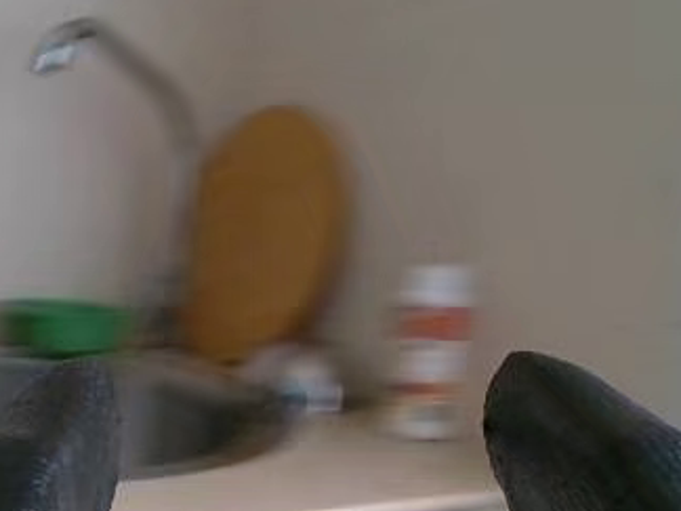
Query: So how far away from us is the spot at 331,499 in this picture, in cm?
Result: The spot at 331,499 sits about 47 cm away.
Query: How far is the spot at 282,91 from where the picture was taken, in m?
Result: It's roughly 0.93 m from the lens.
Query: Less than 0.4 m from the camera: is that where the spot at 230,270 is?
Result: No
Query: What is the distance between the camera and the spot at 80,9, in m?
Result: The depth is 0.89 m.
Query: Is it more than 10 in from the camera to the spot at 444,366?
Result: Yes
